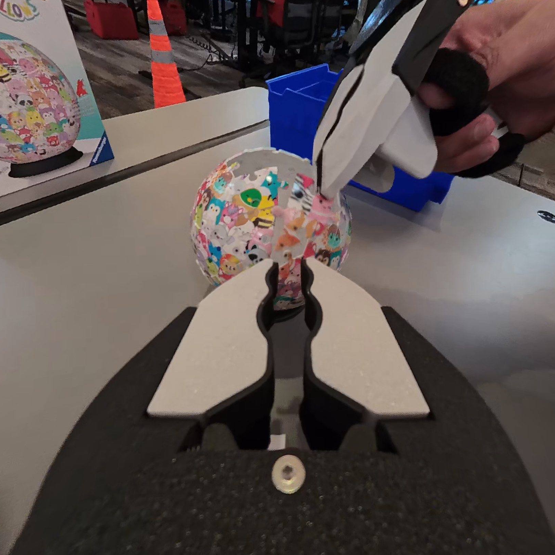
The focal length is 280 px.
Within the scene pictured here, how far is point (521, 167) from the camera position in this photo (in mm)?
2272

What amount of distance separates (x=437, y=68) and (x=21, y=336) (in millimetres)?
323

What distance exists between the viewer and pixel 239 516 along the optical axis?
0.04 metres

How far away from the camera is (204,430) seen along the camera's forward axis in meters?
0.06

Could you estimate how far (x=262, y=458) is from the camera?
5.1cm

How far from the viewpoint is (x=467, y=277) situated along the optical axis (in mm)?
321

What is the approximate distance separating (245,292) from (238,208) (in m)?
0.08

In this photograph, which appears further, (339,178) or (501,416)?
(501,416)

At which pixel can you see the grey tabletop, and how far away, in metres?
[88,273], 0.272 metres

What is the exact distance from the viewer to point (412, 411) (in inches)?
2.39

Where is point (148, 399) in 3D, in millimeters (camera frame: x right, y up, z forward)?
(-30, -29, 67)

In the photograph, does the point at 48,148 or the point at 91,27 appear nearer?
the point at 48,148

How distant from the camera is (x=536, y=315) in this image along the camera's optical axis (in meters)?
0.29

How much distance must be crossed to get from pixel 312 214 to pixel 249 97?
0.62 m

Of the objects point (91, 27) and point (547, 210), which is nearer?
point (547, 210)

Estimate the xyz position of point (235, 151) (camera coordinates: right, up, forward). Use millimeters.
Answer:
(-69, 212, 470)

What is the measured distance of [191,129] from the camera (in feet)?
1.66

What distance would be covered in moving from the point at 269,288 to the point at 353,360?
42mm
